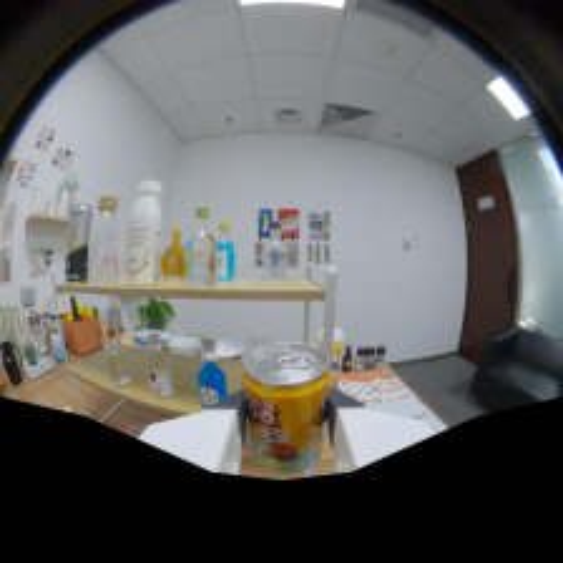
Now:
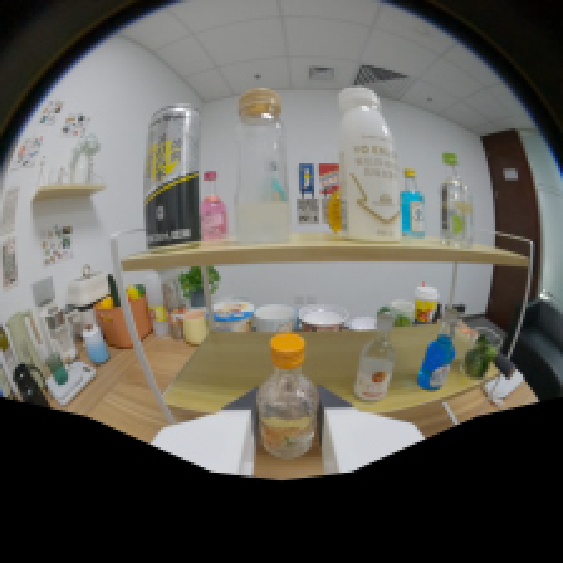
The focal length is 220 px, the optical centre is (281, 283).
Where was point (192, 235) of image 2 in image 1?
[80, 277]
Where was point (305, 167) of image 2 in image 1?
[264, 212]
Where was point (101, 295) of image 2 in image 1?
[67, 310]
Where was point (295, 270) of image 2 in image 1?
[251, 311]
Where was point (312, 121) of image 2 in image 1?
[276, 167]
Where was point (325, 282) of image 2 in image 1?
[280, 324]
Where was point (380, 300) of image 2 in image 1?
hidden
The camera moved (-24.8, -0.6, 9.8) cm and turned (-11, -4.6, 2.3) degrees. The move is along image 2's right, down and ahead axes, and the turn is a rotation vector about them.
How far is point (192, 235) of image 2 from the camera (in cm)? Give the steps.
Same point in image 1: (80, 277)
Lens distortion: too large to triangulate
Depth ≈ 17.6 cm
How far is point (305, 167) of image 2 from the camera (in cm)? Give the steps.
Same point in image 1: (264, 212)
Lens distortion: too large to triangulate
Depth ≈ 177.0 cm
